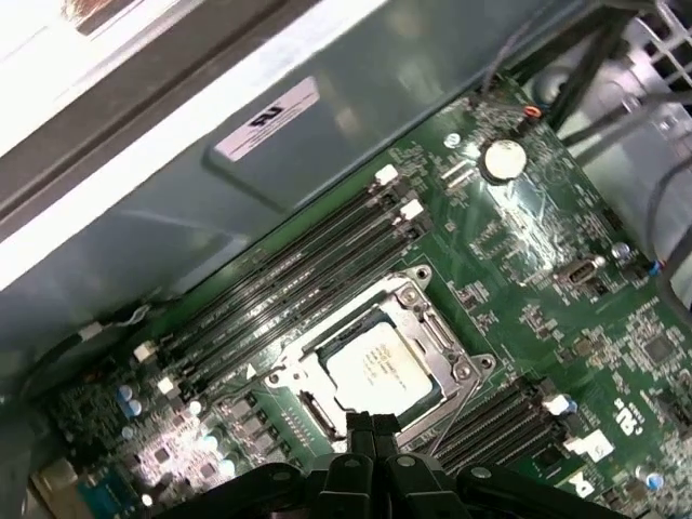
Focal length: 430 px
Operator: Is it more than 280 millimeters from the camera to the motherboard at pixel column 562, row 280?
(A) No
(B) Yes
Robot: A
Operator: How far does the camera sit from the cpu cover at pixel column 444, row 347?
(A) 24 millimeters
(B) 50 millimeters
(C) 213 millimeters
(D) 103 millimeters
Robot: C
Operator: What distance is the point at column 115, row 407 from the camera at?
(A) 2083 millimeters
(B) 998 millimeters
(C) 229 millimeters
(D) 478 millimeters
Robot: C
Operator: Determine whether the point at column 639, row 320 or the point at column 382, row 493 is closer to the camera.
(A) the point at column 639, row 320
(B) the point at column 382, row 493
Robot: B
